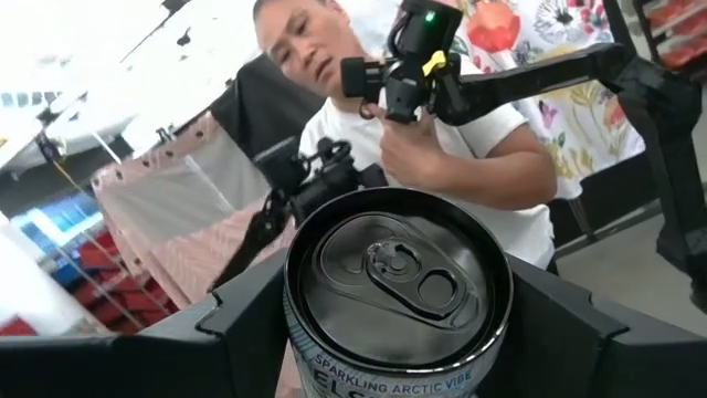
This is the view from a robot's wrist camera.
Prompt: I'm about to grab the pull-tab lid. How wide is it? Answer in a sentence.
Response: I'd put it at 5 cm.

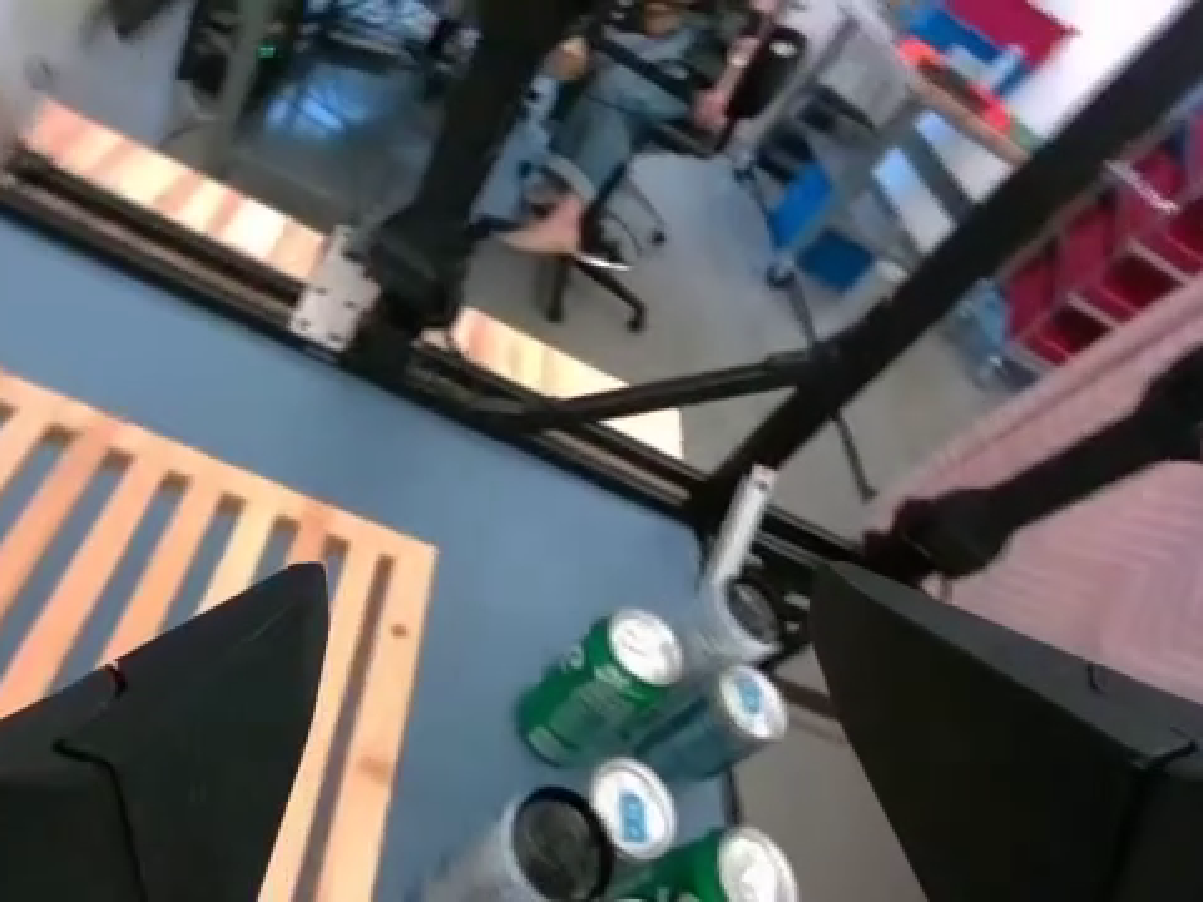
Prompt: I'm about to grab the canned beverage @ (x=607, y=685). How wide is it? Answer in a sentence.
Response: I'd put it at 6 cm.

